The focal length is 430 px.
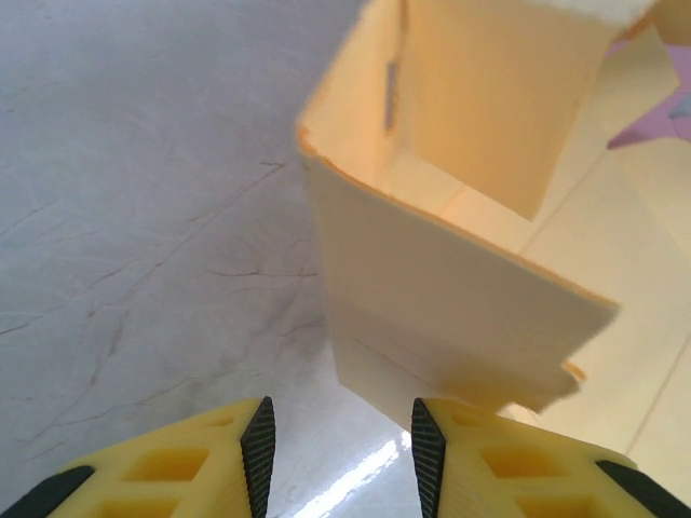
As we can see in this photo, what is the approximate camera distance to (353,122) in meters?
0.078

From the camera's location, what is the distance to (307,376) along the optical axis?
14.1cm

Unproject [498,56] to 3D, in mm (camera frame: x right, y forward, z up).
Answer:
(34, 89, 43)

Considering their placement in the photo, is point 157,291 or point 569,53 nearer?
point 569,53

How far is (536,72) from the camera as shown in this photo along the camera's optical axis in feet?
0.292

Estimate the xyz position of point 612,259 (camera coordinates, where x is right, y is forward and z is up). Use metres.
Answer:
(0.136, 0.209, 0.000)

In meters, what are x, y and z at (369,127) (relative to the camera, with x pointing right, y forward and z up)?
(0.006, 0.088, 0.028)

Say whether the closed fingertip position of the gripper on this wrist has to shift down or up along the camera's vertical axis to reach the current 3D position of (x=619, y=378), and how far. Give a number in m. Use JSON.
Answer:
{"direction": "down", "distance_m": 0.021}

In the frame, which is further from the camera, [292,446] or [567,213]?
[567,213]

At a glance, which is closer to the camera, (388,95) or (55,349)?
(388,95)

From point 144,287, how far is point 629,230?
230mm

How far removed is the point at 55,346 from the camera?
0.114 metres

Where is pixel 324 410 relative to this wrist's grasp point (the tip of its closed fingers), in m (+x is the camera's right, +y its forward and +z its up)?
(-0.006, 0.048, -0.015)

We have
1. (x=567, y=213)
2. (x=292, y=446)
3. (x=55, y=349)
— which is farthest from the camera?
(x=567, y=213)

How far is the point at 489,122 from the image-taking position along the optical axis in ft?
0.342

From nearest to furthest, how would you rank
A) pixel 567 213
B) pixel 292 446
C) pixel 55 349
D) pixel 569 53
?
pixel 569 53
pixel 55 349
pixel 292 446
pixel 567 213

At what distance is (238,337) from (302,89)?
3.73 inches

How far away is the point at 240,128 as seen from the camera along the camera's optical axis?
147 millimetres

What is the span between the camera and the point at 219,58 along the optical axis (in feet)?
0.489

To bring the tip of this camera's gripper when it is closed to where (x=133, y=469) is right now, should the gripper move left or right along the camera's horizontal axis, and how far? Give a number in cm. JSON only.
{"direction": "left", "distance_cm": 3.2}

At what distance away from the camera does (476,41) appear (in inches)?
3.47

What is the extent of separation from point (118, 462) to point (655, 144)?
0.941 feet

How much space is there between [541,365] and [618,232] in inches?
7.48

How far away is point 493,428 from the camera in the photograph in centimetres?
7.3

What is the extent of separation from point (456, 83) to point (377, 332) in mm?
60

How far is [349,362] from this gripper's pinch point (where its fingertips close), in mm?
26

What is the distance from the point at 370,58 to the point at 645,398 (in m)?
0.220
